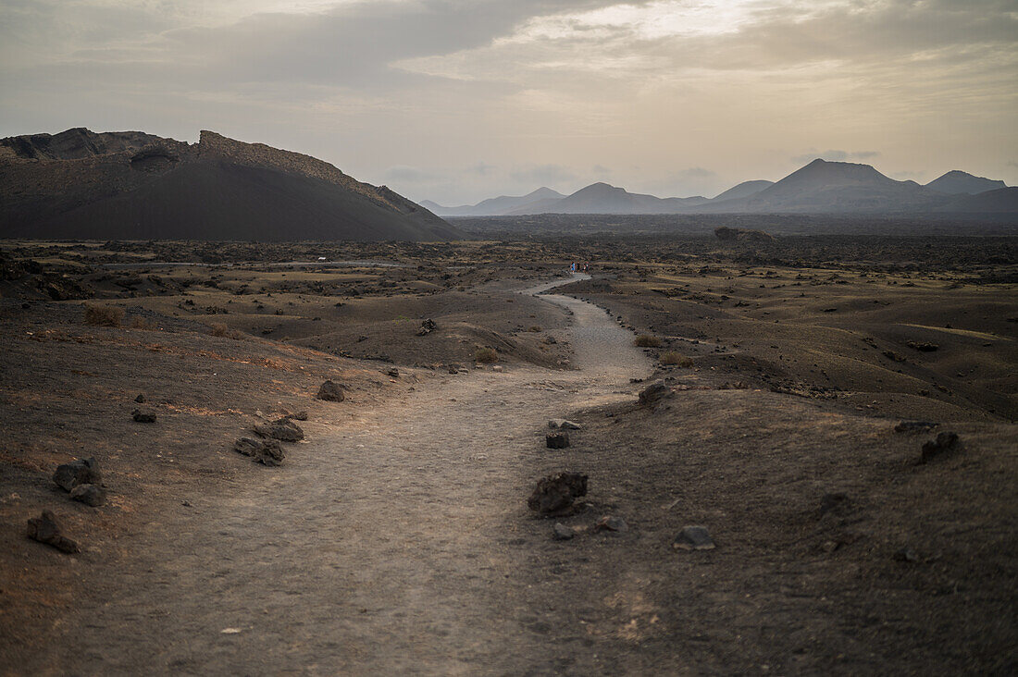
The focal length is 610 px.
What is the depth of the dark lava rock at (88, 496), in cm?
673.0
